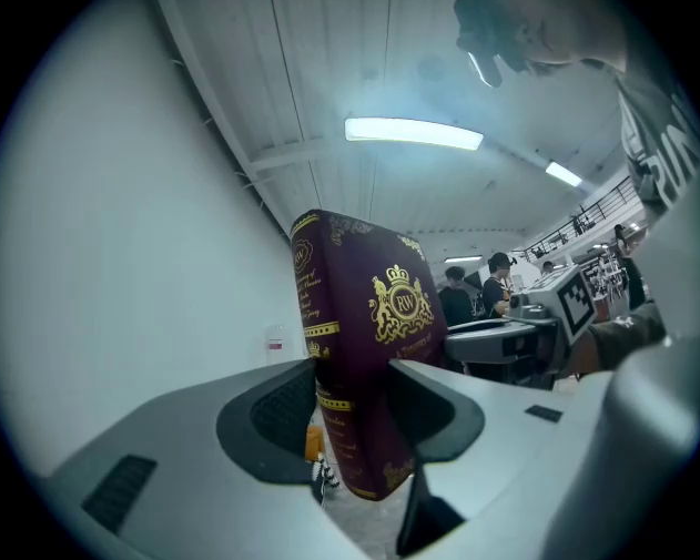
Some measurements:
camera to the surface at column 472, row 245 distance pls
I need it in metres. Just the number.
3.65
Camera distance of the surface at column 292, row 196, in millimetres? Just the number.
1873
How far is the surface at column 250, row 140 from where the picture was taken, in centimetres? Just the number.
110
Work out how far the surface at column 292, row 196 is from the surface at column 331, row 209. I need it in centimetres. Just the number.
55
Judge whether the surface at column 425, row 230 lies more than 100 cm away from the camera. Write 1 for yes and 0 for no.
1
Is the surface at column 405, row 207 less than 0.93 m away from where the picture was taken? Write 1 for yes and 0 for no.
0
